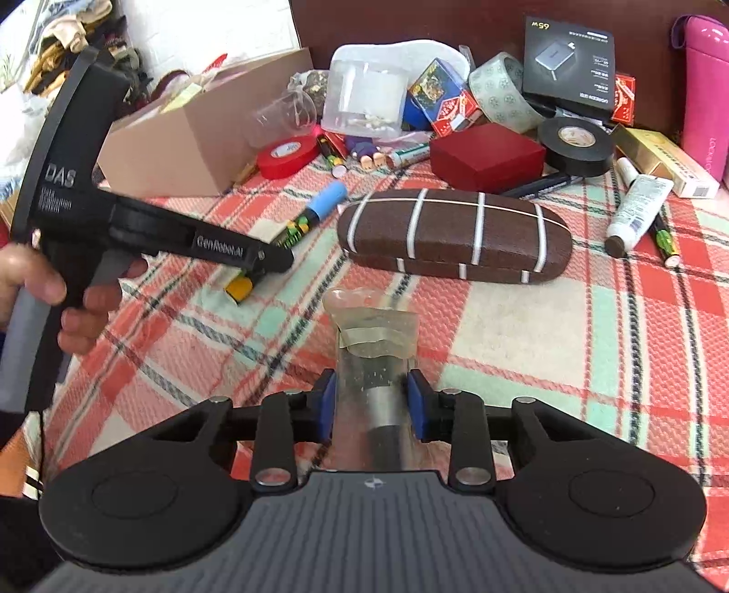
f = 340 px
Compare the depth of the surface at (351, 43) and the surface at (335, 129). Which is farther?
It's the surface at (351, 43).

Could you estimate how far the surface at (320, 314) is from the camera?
The depth is 212 millimeters.

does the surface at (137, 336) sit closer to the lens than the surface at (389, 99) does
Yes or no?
yes

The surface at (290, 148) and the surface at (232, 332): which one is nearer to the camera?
The surface at (232, 332) is in front.

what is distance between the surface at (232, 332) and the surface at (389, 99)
The distance is about 303 millimeters.

